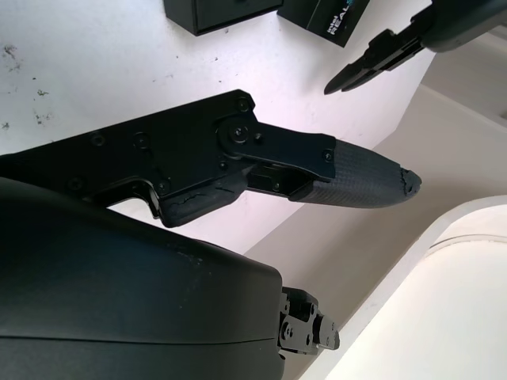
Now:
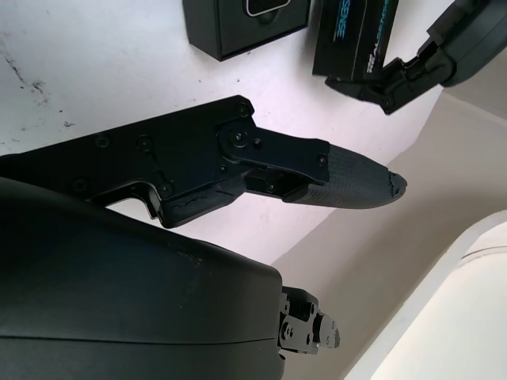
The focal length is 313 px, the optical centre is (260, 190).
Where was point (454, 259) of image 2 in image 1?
[426, 245]
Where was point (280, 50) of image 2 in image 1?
[259, 30]
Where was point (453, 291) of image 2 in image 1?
[424, 276]
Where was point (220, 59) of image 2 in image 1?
[196, 34]
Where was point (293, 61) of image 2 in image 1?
[272, 42]
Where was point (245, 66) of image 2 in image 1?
[224, 44]
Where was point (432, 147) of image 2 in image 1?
[411, 137]
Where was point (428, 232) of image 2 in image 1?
[404, 219]
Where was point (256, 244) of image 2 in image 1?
[235, 226]
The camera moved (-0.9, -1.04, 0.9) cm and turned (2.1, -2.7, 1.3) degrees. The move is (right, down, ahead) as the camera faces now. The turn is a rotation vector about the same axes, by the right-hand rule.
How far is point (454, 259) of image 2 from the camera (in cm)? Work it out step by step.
Match in image 1: (426, 245)
Lens distortion: small
With the camera's turn undone = (426, 245) rotated by (-2.1, 2.7, -1.3) degrees = (448, 254)
Disparity in x = 448 - 454 = -6 px, too small to triangulate
Depth by eye ≈ 72.1 cm
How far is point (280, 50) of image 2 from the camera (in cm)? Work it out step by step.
Match in image 1: (259, 30)
Lens distortion: small
With the camera's turn undone = (259, 30) rotated by (-2.1, 2.7, -1.3) degrees = (270, 44)
Disparity in x = 270 - 280 = -10 px
Pixels from centre = 270 - 260 = 10 px
Depth = (focal length * move right - pixels from centre * move ahead) / disparity = (313 * (-0.9) - 10 * 0.9) / (-10) = (-281.7 - 9) / (-10) = -290.7 / (-10) = 29.1 cm
